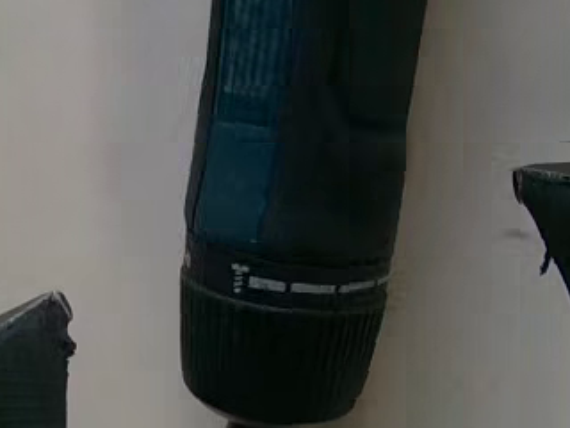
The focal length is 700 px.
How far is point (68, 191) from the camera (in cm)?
18.0
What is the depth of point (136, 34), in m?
0.17
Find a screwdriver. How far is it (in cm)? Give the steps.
Position in the image: (316, 68)
Edge pixels: (188, 170), (401, 194)
Span in pixels = sqrt((401 - 188)^2 + (194 - 170)^2) = 214 px
Real span ≈ 4.0 cm
Depth = focal length * real span / span in pixels = 700 * 4.0 / 214 = 13.1 cm
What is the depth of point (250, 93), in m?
0.12
